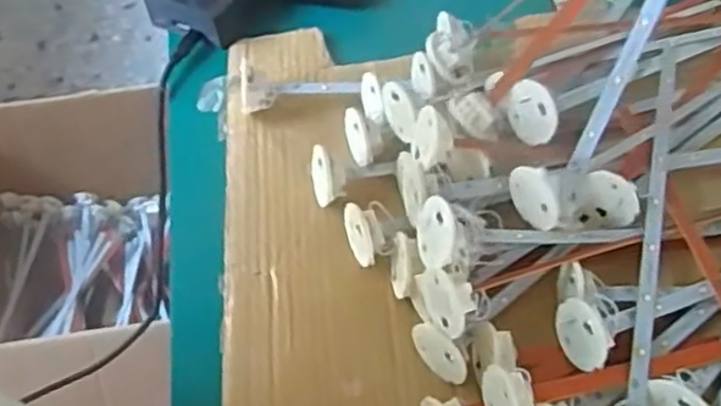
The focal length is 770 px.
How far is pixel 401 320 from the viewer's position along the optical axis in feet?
1.47

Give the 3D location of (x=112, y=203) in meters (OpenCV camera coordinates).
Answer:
(-0.435, 0.003, 1.376)

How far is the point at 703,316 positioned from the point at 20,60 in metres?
1.67

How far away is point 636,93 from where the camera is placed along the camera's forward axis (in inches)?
21.15

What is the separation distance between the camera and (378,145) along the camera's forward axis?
0.52 metres

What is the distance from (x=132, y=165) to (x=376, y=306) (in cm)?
97.3

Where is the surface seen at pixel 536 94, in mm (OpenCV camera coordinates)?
(105, -64, 463)

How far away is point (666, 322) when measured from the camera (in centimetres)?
42.5

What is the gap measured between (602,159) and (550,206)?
52 mm

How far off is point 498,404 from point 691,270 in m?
0.16

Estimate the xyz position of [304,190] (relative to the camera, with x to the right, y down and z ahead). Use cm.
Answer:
(-3.7, -0.7, 50.8)

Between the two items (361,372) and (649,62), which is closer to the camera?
(361,372)

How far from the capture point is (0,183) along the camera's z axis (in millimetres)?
1312

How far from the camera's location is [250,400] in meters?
0.43

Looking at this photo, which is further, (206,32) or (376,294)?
(206,32)

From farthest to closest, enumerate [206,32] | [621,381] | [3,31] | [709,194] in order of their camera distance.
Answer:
1. [3,31]
2. [206,32]
3. [709,194]
4. [621,381]

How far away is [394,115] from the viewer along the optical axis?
0.50 metres

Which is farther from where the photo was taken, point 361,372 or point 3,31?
point 3,31

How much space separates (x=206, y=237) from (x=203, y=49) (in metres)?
0.17

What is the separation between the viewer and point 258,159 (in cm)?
53.5

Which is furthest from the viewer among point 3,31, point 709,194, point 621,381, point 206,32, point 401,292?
point 3,31

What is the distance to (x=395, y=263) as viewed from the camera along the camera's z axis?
458 millimetres

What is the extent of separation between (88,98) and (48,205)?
243 millimetres
